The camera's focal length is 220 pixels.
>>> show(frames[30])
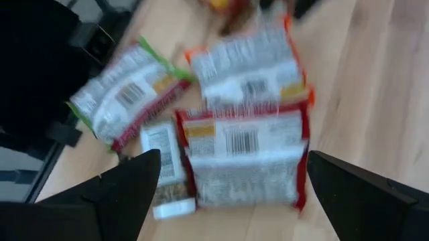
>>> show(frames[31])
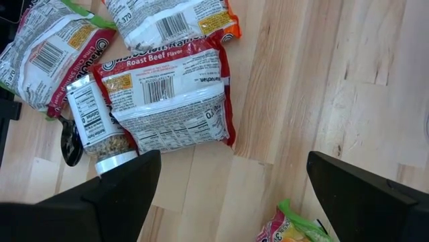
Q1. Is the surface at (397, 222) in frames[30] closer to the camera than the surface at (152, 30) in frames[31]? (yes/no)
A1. Yes

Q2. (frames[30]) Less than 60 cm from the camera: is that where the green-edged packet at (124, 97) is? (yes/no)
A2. Yes

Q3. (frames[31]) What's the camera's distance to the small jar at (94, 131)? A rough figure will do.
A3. About 23 cm

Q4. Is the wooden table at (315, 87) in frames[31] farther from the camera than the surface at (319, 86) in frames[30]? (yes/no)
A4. No

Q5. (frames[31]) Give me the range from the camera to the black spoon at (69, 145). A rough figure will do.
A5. About 26 cm

